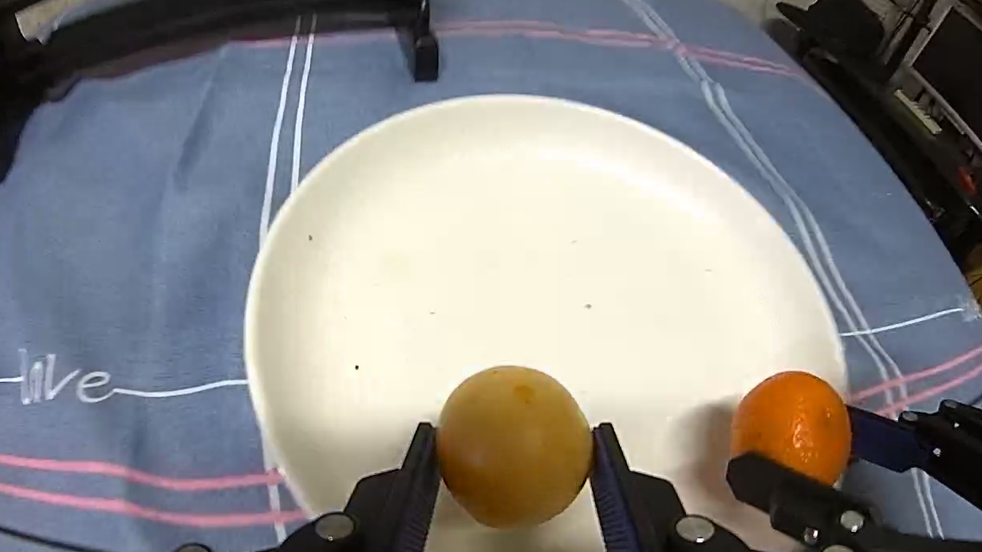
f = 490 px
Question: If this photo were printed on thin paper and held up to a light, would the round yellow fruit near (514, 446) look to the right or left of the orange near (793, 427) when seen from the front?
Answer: left

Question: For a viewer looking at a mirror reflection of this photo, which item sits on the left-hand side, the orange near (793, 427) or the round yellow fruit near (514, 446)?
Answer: the orange

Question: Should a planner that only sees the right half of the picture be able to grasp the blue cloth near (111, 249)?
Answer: no

